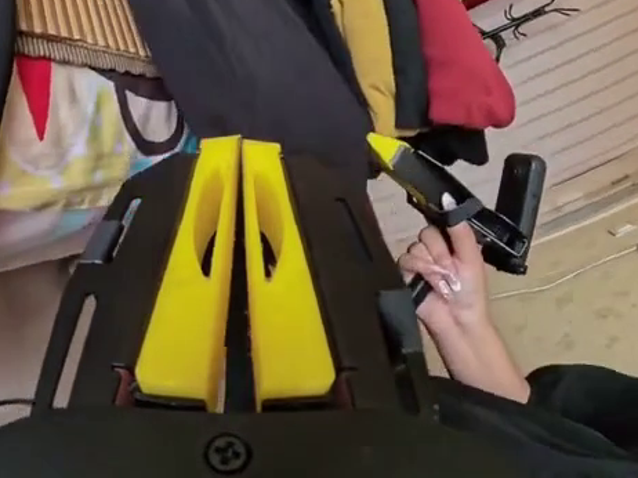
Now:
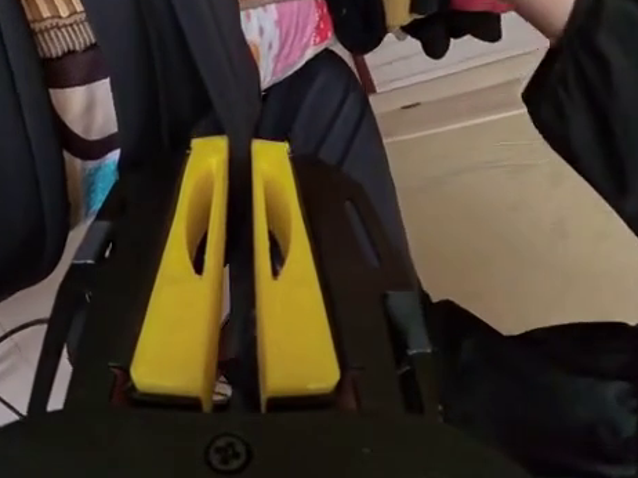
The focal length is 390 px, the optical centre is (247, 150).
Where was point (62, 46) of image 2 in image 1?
[138, 69]
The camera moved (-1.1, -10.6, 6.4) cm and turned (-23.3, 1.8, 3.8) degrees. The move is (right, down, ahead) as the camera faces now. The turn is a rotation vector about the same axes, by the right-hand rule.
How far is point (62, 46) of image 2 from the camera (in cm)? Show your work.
Match in image 1: (138, 69)
Lens distortion: too large to triangulate
Depth by eye ≈ 15.8 cm
